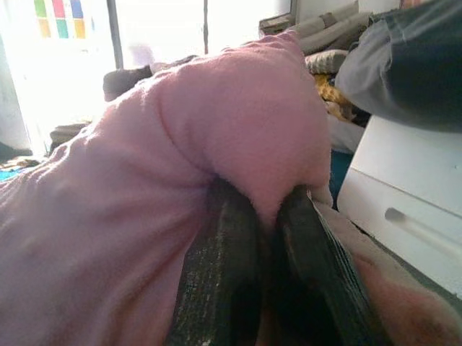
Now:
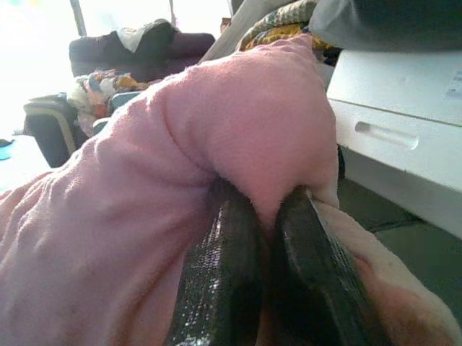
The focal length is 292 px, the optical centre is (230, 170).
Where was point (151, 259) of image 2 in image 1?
moved
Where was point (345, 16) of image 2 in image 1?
[374, 91]
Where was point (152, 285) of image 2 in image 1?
moved
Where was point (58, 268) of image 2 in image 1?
moved
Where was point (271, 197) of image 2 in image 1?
moved
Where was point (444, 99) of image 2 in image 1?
out of view
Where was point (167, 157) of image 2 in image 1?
moved
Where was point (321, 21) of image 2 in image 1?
[347, 83]
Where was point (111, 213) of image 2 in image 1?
moved
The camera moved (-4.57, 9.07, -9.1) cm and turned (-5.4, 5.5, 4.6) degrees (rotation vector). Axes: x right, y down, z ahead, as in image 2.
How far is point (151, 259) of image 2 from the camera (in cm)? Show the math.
Match in image 1: it moved, so can't triangulate
Depth by eye: about 8.5 cm
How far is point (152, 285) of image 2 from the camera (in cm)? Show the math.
Match in image 1: it moved, so can't triangulate
Depth by eye: about 8.2 cm
